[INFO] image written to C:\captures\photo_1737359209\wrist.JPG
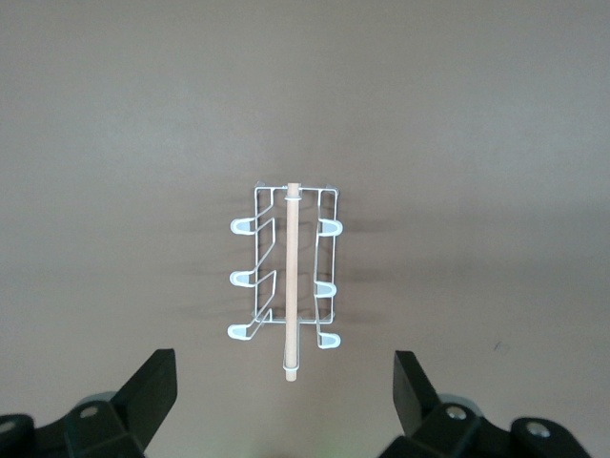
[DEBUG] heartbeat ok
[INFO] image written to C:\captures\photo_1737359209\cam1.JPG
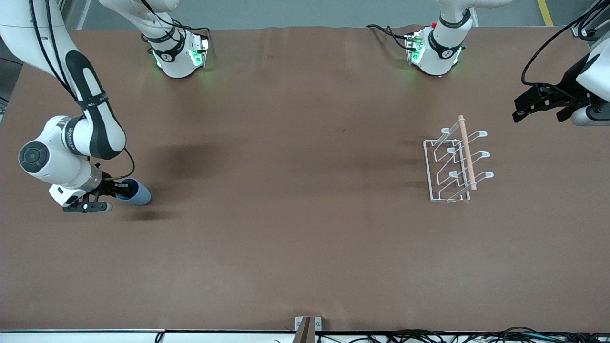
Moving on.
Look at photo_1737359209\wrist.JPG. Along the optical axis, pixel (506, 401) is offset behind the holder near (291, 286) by 223 mm.
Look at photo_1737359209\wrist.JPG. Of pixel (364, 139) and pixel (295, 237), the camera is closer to pixel (295, 237).
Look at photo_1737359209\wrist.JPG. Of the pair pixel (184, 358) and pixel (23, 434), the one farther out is pixel (184, 358).
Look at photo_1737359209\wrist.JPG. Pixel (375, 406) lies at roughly 668 mm from the camera.
